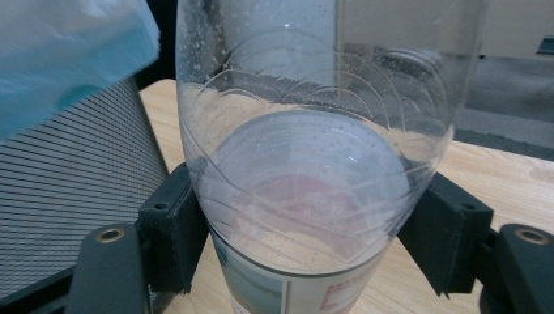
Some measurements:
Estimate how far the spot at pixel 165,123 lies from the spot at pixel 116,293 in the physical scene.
about 19.9 inches
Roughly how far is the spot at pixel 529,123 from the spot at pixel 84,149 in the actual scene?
about 67.2 inches
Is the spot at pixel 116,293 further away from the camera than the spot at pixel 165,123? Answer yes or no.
no
